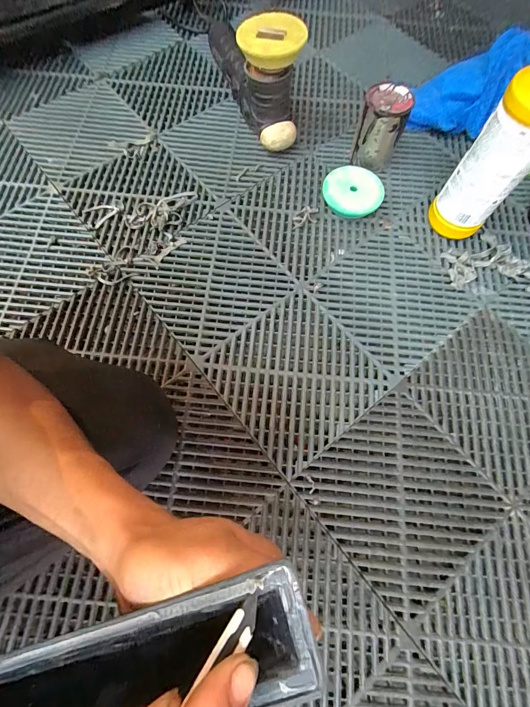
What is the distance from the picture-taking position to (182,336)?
1.542 ft

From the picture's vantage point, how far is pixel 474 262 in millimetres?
519

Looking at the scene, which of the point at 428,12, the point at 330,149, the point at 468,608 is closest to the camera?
the point at 468,608

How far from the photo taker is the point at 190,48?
0.707 metres

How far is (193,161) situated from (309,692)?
684mm

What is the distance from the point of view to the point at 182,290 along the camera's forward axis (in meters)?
0.495

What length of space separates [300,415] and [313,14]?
0.887 metres

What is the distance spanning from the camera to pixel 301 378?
45.6 cm

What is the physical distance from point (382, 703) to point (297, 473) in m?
0.237

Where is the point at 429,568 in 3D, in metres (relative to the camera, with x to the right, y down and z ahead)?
(0.192, 0.251, 0.385)

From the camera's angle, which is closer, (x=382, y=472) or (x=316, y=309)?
(x=382, y=472)

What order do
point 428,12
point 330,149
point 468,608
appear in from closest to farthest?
point 468,608, point 330,149, point 428,12

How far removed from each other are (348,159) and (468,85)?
0.831 feet

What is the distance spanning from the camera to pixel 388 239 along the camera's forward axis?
0.536 m

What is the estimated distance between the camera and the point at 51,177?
571mm

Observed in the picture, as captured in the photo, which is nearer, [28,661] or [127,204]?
[28,661]

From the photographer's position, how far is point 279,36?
47.5 centimetres

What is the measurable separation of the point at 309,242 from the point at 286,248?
0.042 meters

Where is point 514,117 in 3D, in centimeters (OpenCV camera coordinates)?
(28.4, -26.8, 37.5)

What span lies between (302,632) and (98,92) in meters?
0.897

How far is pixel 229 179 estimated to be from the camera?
1.878 feet

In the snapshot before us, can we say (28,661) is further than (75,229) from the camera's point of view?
No

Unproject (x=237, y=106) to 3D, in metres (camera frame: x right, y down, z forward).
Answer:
(-0.052, -0.462, 0.616)
